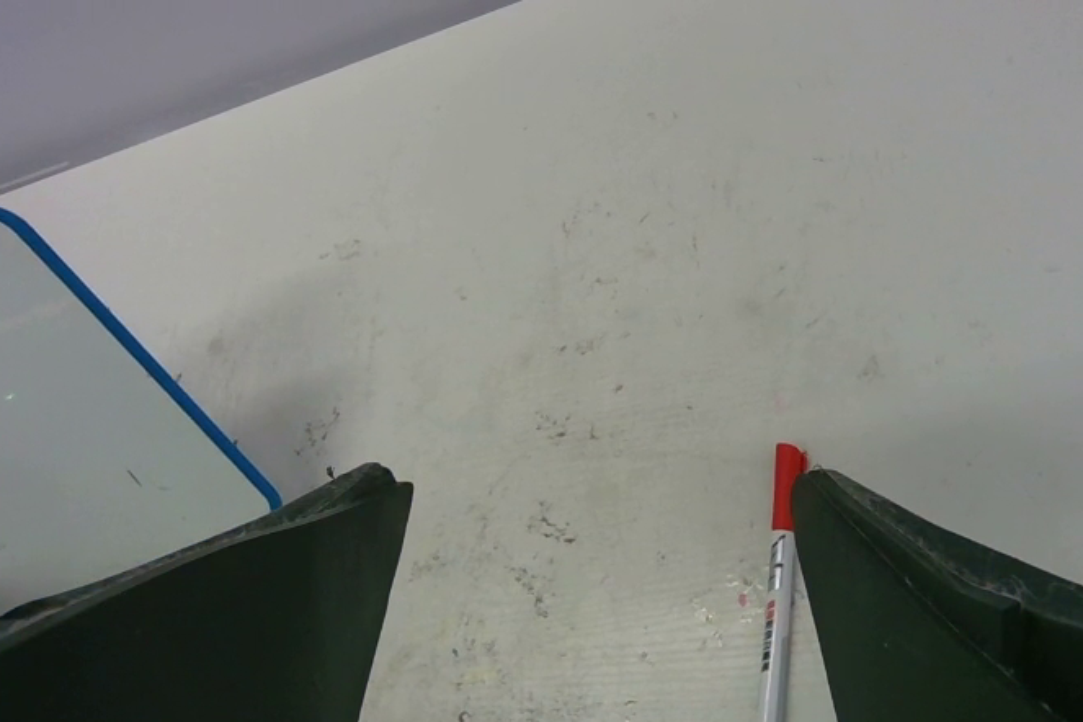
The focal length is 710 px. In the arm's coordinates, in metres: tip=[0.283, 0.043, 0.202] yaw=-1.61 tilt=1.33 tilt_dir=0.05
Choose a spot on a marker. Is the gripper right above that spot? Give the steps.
Marker: pixel (786, 450)
Going straight down, the gripper lands at: (753, 612)
Gap right in the image ≈ 0.023 m
Gap up in the image ≈ 0.072 m
Image right, in the arm's axes = (cos(yaw), sin(yaw)) = (cos(-1.61), sin(-1.61)) = (-0.039, -0.999)
Image up, in the arm's axes = (-sin(yaw), cos(yaw)) = (0.999, -0.039)
Move = gap right × image right + gap up × image up = 0.023 × (-0.039, -0.999) + 0.072 × (0.999, -0.039) = (0.071, -0.026) m
Goal = tip + move = (0.283, 0.043) + (0.071, -0.026) = (0.354, 0.017) m
Length of the move = √(0.071² + (-0.026)²) = 0.076 m
Lined up (within 0.02 m)? 0.076 ≥ 0.02, so no
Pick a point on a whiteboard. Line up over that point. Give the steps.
Whiteboard: pixel (84, 472)
Going straight down, the gripper lands at: (753, 612)
Gap right in the image ≈ -0.301 m
Gap up in the image ≈ 0.063 m
Image right, in the arm's axes = (cos(yaw), sin(yaw)) = (cos(-1.61), sin(-1.61)) = (-0.039, -0.999)
Image up, in the arm's axes = (-sin(yaw), cos(yaw)) = (0.999, -0.039)
Move = gap right × image right + gap up × image up = -0.301 × (-0.039, -0.999) + 0.063 × (0.999, -0.039) = (0.075, 0.298) m
Goal = tip + move = (0.283, 0.043) + (0.075, 0.298) = (0.358, 0.341) m
Length of the move = √(0.075² + 0.298²) = 0.307 m
Lined up to begin with (within 0.02 m)? 0.307 ≥ 0.02, so no
